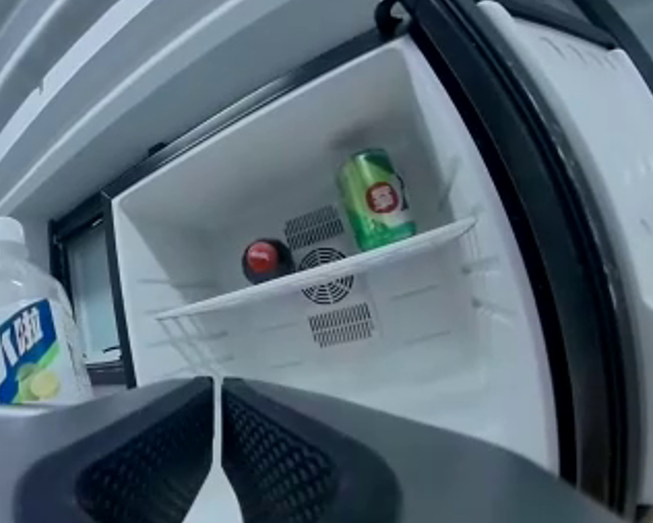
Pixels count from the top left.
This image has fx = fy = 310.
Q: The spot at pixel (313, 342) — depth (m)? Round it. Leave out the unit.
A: 0.46
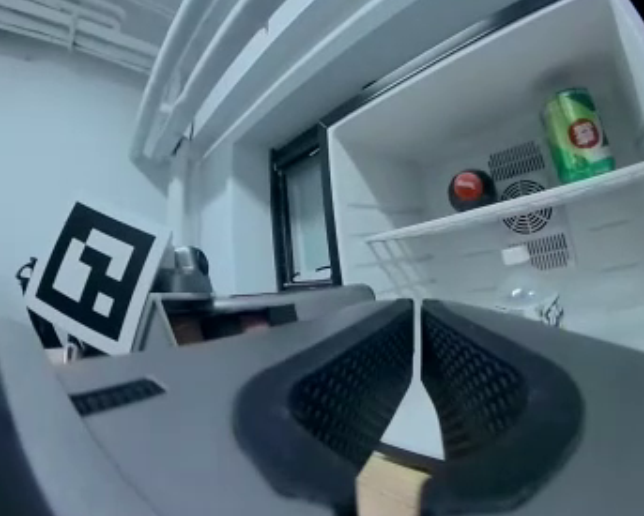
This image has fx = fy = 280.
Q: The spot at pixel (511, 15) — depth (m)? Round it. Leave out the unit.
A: 0.15
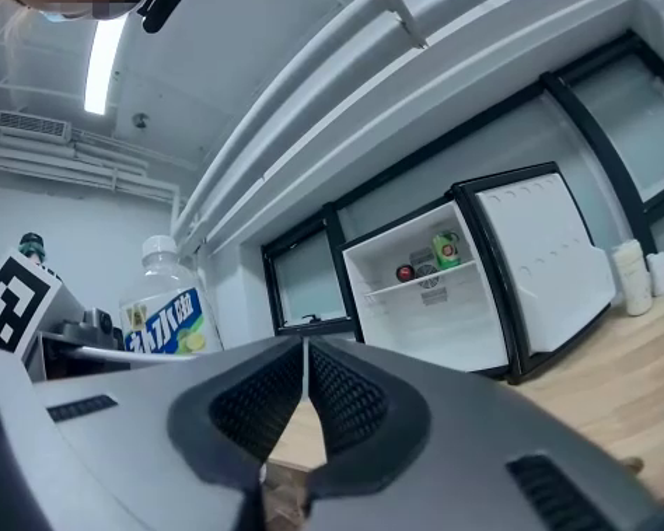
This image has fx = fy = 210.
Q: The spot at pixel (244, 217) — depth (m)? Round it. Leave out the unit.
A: 1.80
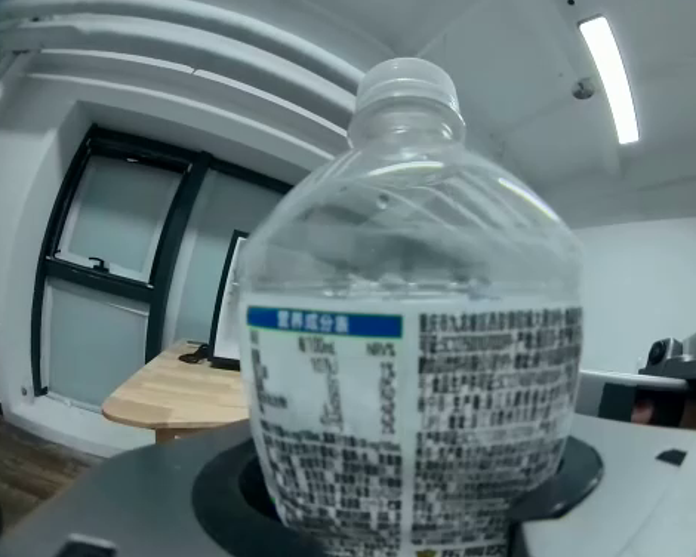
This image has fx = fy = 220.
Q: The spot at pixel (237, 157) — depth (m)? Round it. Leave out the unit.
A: 1.26
